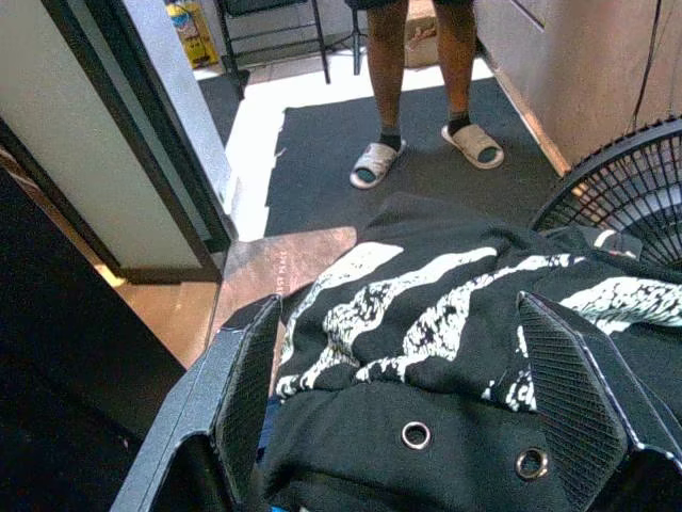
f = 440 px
Question: Is the surface at (193, 488) more distant from the camera than 50 mm? Yes or no?
Answer: yes

Question: How far away from the viewer does the surface at (62, 116) sit? Report lengths in mm.
Answer: 824 mm

Question: What distance separates the surface at (196, 460) from the camera? Report lengths in mm.
Answer: 69 mm

Question: Of the surface at (85, 224) and the black printed garment @ (448, 321), is the latter farther from the camera? Yes or no?
Answer: no

